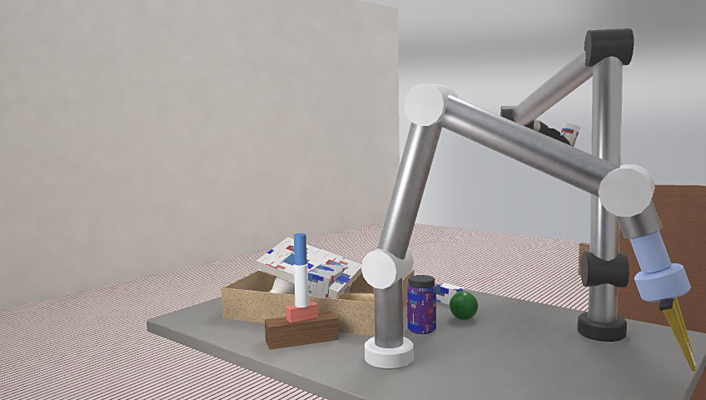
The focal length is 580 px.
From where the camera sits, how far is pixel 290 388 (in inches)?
105.91

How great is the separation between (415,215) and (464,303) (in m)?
0.363

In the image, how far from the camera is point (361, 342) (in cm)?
124.5

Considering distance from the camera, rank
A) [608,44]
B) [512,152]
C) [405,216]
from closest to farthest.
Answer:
1. [512,152]
2. [405,216]
3. [608,44]

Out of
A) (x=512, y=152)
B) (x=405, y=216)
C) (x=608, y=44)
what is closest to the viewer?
(x=512, y=152)

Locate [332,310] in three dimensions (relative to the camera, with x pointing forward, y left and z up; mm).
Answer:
(1306, 46, -248)

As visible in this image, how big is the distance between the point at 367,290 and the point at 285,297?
0.316m

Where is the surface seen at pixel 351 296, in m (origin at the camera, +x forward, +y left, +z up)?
(1.488, 0.003, -0.246)

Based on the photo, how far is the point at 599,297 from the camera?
48.35 inches

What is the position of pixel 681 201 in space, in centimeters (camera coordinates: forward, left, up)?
(192.6, -108.7, -0.4)

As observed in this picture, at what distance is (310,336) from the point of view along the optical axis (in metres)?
1.238

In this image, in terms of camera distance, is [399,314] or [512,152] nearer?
[512,152]

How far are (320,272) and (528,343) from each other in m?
0.518

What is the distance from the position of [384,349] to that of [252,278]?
0.538 meters

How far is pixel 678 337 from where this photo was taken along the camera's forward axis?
2.834 ft

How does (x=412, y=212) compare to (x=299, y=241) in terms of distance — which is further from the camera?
(x=299, y=241)

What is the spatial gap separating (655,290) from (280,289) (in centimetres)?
86.3

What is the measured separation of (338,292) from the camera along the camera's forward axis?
1418mm

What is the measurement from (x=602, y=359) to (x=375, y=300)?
45.7 centimetres

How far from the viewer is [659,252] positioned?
874mm

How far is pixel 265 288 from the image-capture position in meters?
1.603

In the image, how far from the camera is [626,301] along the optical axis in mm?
2027

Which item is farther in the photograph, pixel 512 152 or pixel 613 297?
pixel 613 297
